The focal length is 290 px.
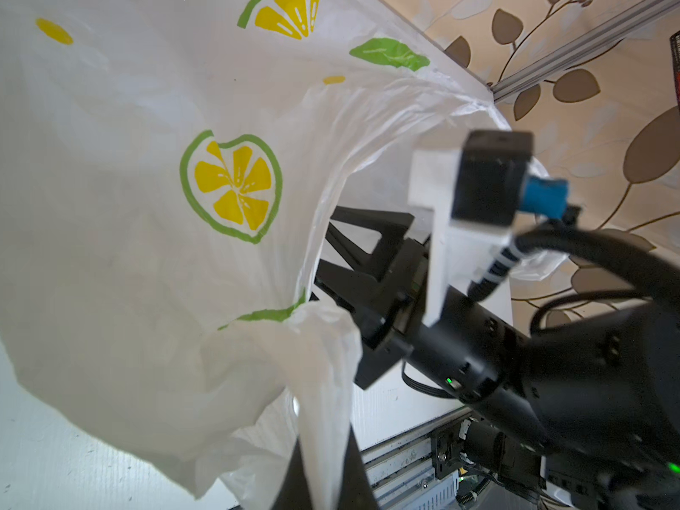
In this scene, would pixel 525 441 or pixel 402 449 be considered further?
pixel 402 449

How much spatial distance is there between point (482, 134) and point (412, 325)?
0.286ft

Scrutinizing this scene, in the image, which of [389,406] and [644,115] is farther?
[644,115]

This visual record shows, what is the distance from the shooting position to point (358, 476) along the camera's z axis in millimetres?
64

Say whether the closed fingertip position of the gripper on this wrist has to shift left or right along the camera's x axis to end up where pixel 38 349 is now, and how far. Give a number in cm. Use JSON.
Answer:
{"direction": "left", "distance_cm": 23.1}

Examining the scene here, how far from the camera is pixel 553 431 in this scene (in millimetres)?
127

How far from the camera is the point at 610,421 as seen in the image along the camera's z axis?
10.5 cm

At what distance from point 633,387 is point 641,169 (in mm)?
753

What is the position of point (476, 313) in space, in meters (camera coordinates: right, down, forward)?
(0.081, 0.032, 0.172)

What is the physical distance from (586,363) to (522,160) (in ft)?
0.257

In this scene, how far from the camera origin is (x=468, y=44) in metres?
0.672

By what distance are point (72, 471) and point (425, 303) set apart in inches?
11.89

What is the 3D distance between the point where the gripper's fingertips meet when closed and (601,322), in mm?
116

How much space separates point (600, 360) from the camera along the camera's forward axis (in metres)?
0.110

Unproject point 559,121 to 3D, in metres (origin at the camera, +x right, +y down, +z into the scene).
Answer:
(0.540, -0.308, 0.724)

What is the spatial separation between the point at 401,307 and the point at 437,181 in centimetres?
6.7

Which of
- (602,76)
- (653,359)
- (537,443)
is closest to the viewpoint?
(653,359)

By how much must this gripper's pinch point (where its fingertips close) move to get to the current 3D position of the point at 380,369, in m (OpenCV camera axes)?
(0.026, 0.006, 0.058)

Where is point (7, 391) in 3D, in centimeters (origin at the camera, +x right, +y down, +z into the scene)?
(-24.9, 9.5, 20.1)

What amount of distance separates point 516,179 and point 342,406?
0.091 m

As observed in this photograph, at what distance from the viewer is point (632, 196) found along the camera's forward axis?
2.018 ft

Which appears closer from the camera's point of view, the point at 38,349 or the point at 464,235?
the point at 464,235

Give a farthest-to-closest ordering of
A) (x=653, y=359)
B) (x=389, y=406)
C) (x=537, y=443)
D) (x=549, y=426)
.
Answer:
(x=389, y=406) → (x=537, y=443) → (x=549, y=426) → (x=653, y=359)

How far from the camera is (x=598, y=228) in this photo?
0.655 metres

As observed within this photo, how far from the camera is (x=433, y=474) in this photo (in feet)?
1.547

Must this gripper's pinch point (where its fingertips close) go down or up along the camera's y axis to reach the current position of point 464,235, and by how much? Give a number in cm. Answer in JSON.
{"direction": "up", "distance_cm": 5.8}

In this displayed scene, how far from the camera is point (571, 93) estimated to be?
70.6 cm
